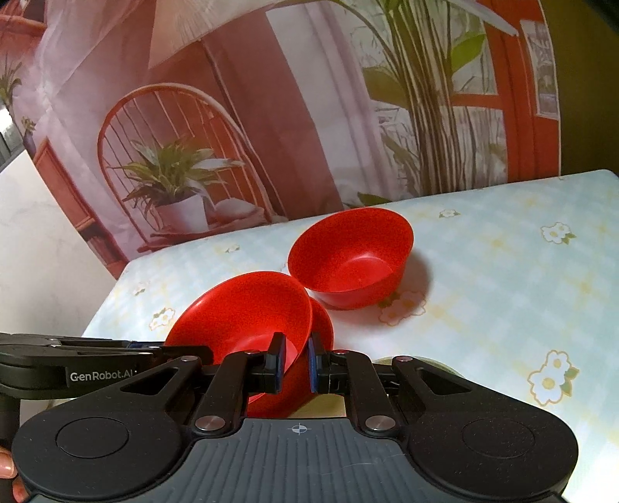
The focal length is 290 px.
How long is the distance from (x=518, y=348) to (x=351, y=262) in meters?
0.191

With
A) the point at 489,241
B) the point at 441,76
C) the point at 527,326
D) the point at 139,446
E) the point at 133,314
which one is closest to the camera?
the point at 139,446

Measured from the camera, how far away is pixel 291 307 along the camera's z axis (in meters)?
0.189

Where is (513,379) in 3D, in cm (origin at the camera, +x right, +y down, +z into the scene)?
(15.2, 7.7, 15.3)

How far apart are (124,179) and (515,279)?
72.6 centimetres

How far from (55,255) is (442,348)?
3.990ft

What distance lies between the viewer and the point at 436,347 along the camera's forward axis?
0.202 m

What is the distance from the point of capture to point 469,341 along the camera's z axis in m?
0.193

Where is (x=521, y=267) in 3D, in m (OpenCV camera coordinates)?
(0.210, -0.003, 0.215)

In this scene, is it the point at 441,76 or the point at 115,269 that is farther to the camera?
the point at 115,269

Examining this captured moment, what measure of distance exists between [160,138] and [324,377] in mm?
542

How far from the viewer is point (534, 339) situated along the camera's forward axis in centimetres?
16.4

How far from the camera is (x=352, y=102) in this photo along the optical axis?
0.356m

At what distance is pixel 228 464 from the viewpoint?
44mm

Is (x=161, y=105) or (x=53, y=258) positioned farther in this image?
(x=53, y=258)

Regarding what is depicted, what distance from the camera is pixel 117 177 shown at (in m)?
0.559

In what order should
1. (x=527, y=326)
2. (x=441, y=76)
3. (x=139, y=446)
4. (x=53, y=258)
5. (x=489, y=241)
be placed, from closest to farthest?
(x=139, y=446) < (x=527, y=326) < (x=489, y=241) < (x=441, y=76) < (x=53, y=258)

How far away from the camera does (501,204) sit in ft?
0.949

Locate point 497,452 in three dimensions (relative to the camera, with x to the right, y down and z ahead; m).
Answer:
(0.040, 0.036, 0.039)

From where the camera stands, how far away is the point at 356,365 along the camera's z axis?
0.086 m

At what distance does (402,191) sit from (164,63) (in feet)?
1.489

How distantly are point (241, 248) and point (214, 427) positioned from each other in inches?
15.36

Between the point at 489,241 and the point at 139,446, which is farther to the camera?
the point at 489,241
